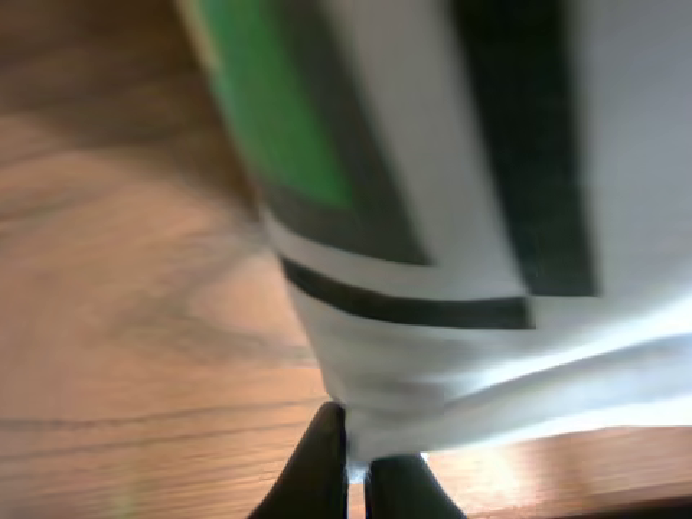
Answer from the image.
**Question:** Who's closer to the camera, the surface at column 245, row 33 or the surface at column 382, row 218?
**Answer:** The surface at column 245, row 33.

**Question:** How far back from the lens is the white fabric at column 467, row 389 (m)?
**Answer:** About 0.127m.

**Question:** The surface at column 240, row 395 vs the surface at column 330, row 290: how much deeper into the scene is the first (m)?
**Answer:** About 0.031m.

**Question:** So how far is the surface at column 94, row 323 from the white fabric at column 467, row 389 (m)?
**Answer:** About 0.098m.

**Question:** From where this photo was taken, how far away is the surface at column 94, row 323 (m)?
**Answer:** About 0.117m.

